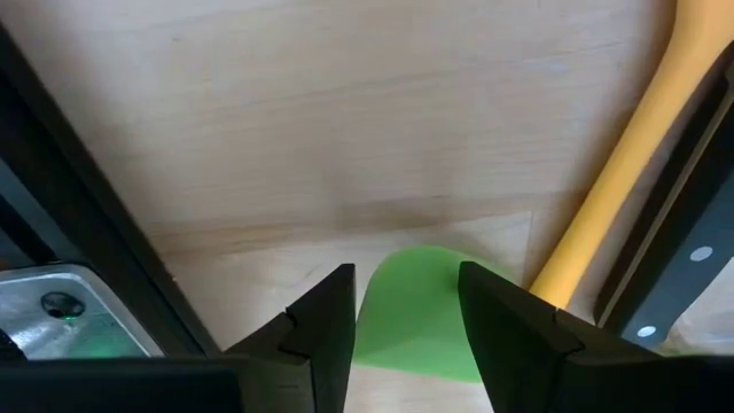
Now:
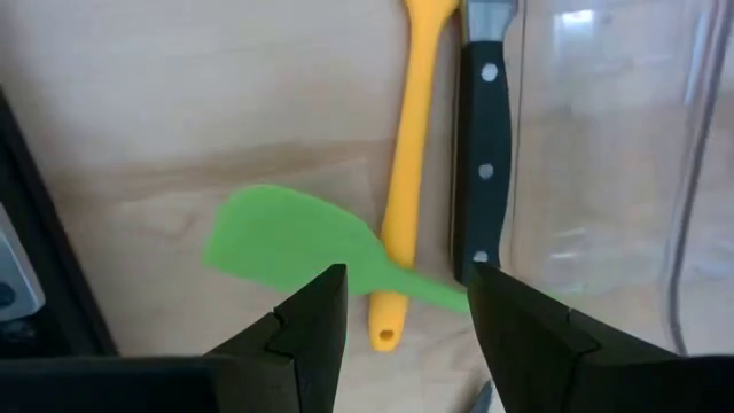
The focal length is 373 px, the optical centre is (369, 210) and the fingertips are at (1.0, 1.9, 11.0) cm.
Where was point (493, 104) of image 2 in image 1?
out of view
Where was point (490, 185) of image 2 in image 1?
[697, 266]
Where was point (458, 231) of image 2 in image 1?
[628, 298]
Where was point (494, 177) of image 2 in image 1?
[707, 260]
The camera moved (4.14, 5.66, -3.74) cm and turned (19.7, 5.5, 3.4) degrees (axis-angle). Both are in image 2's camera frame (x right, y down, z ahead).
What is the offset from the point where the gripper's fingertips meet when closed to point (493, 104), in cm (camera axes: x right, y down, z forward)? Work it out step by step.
Same point in image 1: out of view, so can't triangulate
Depth by eye ~ 13.5 cm
Right of the camera = (x - centre x) * depth / focal length = (493 - 369) * 13.5 / 373 = 4.5 cm
Down from the camera = (y - centre y) * depth / focal length = (104 - 210) * 13.5 / 373 = -3.8 cm
From the fingertips = (right, down, depth) - fingertips = (4.5, -3.8, 13.5) - (1.0, 1.9, 11.0) = (3.5, -5.7, 2.5) cm
Between the fingers? no
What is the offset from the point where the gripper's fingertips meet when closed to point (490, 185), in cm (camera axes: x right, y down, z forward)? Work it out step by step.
Same point in image 1: (697, 266)
Lens distortion: small
Corrected for the turn = (697, 266) rotated by (-19.7, -5.5, -3.4) degrees = (674, 379)
Disparity in y = 379 - 185 = 194 px
Pixels from centre = 379 - 210 = 169 px
Depth = (focal length * move down - pixels from centre * move ahead) / disparity = (373 * 5.66 - 169 * (-3.74)) / 194 = (2111.18 - (-632.06)) / 194 = 2743.24 / 194 = 14.1 cm
Right of the camera = (x - centre x) * depth / focal length = (490 - 369) * 14.1 / 373 = 4.6 cm
Down from the camera = (y - centre y) * depth / focal length = (185 - 210) * 14.1 / 373 = -0.9 cm
From the fingertips = (right, down, depth) - fingertips = (4.6, -0.9, 14.1) - (1.0, 1.9, 11.0) = (3.6, -2.8, 3.1) cm
Between the fingers? no
